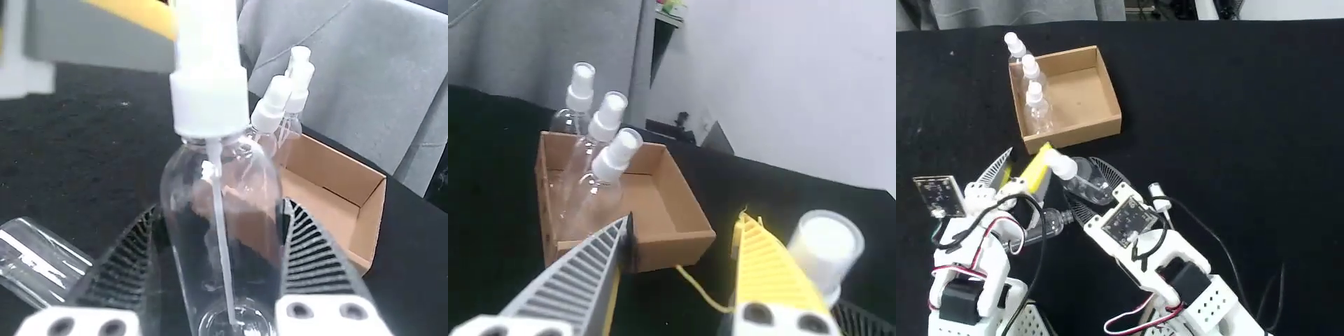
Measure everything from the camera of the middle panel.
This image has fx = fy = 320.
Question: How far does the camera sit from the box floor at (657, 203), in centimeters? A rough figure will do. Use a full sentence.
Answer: Measured from the camera, the box floor at (657, 203) is 40 cm away.

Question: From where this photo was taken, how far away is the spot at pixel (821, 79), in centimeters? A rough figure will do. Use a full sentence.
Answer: The spot at pixel (821, 79) sits 102 cm from the camera.

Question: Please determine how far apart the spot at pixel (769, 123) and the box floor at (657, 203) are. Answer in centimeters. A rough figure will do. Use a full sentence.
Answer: The Euclidean distance from the spot at pixel (769, 123) to the box floor at (657, 203) measures 92 cm.

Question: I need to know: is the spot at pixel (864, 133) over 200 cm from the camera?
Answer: No.

